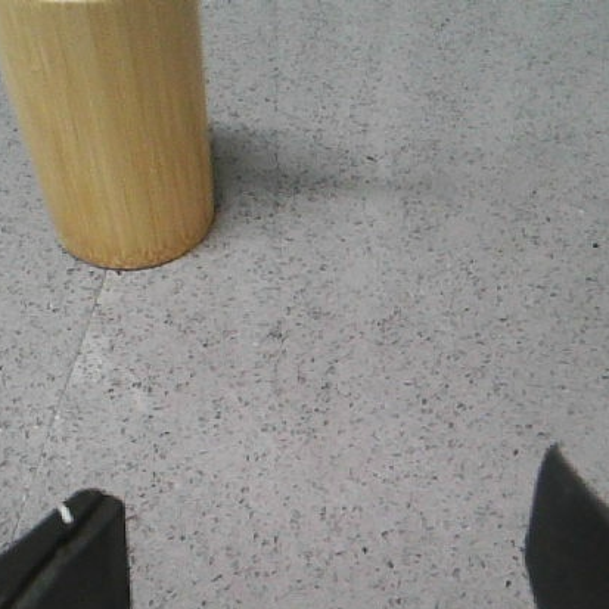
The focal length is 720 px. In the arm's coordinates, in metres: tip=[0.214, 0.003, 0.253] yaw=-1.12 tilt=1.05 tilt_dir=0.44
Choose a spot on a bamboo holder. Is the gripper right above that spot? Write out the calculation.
Bamboo holder: pixel (102, 74)
Spot straight below the gripper: below the picture
Error right in the picture ≈ -0.077 m
Error up in the picture ≈ 0.194 m
Picture right, in the arm's axes = (cos(yaw), sin(yaw)) = (cos(-1.12), sin(-1.12)) = (0.436, -0.900)
Picture up, in the arm's axes = (-sin(yaw), cos(yaw)) = (0.900, 0.436)
Move = error right * picture right + error up * picture up = -0.077 * (0.436, -0.900) + 0.194 * (0.900, 0.436) = (0.141, 0.154) m
New position = tip + move = (0.214, 0.003) + (0.141, 0.154) = (0.355, 0.157) m
Distance to move = sqrt(0.141^2 + 0.154^2) = 0.209 m
Lined up (within 0.02 m)? 0.209 >= 0.02, so no
